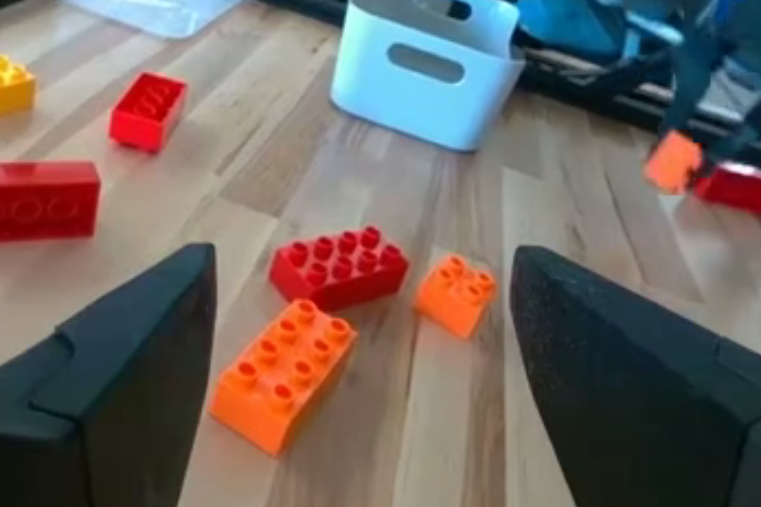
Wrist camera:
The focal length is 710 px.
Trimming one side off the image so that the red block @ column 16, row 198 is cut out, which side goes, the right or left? Left
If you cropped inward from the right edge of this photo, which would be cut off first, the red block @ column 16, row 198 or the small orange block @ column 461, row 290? The small orange block
